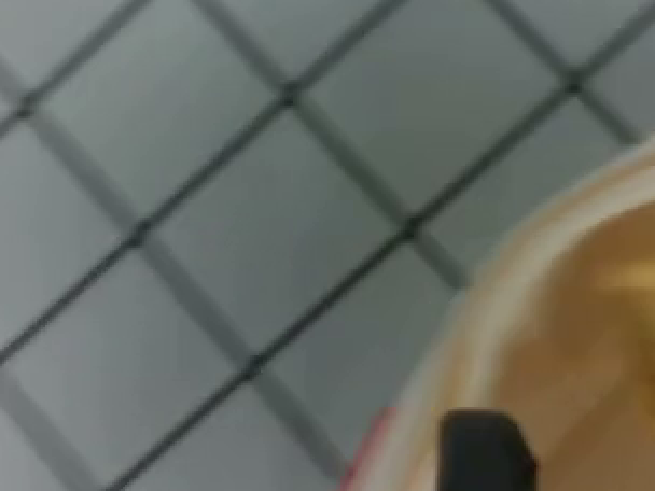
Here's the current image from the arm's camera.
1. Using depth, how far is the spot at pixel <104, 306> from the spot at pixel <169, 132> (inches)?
1.7 inches
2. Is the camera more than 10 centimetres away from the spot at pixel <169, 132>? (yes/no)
Yes
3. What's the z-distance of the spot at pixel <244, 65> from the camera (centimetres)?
30.6 centimetres
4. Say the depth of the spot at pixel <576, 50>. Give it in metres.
0.292 metres
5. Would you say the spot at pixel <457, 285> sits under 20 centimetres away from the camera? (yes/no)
No
